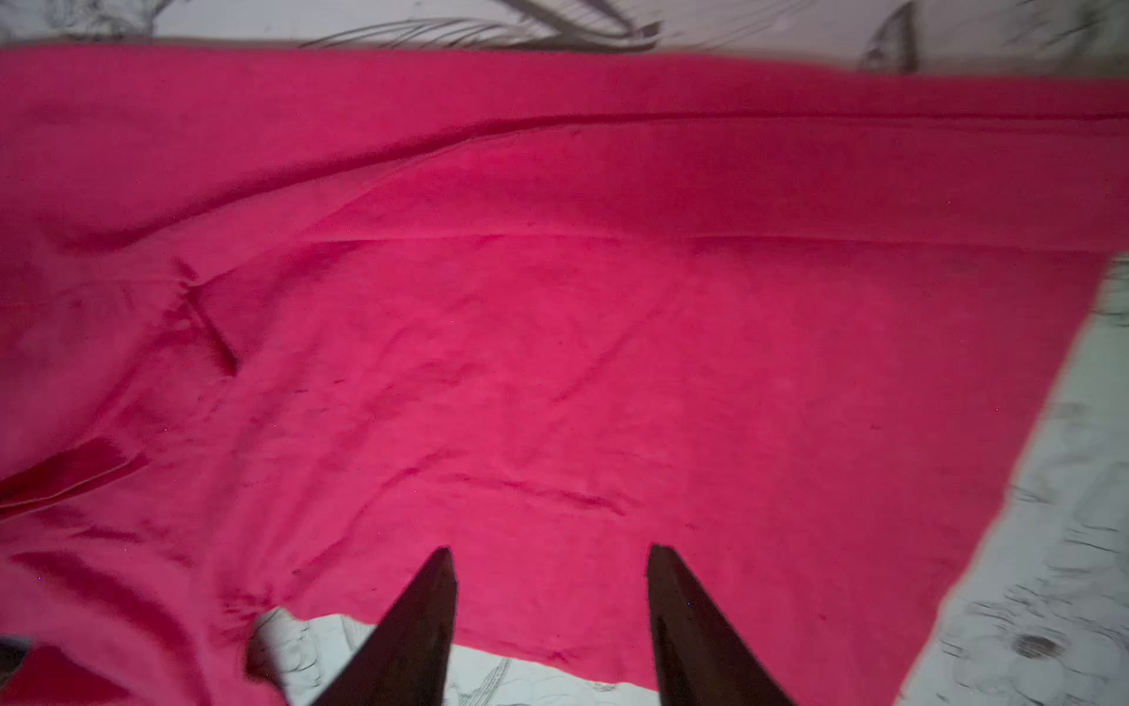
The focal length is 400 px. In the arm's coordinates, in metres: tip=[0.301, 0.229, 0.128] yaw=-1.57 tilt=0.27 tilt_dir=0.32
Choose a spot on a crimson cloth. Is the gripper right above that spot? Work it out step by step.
Crimson cloth: pixel (543, 312)
Where the gripper would land: (578, 402)
Gap right in the image ≈ -0.018 m
Gap up in the image ≈ 0.045 m
Image right, in the arm's axes = (cos(yaw), sin(yaw)) = (cos(-1.57), sin(-1.57)) = (0.001, -1.000)
Image up, in the arm's axes = (-sin(yaw), cos(yaw)) = (1.000, 0.001)
Move = gap right × image right + gap up × image up = -0.018 × (0.001, -1.000) + 0.045 × (1.000, 0.001) = (0.045, 0.018) m
Target = tip + move = (0.301, 0.229) + (0.045, 0.018) = (0.346, 0.247) m
Length of the move = √(0.045² + 0.018²) = 0.048 m
Lined up (within 0.02 m)? 0.048 ≥ 0.02, so no
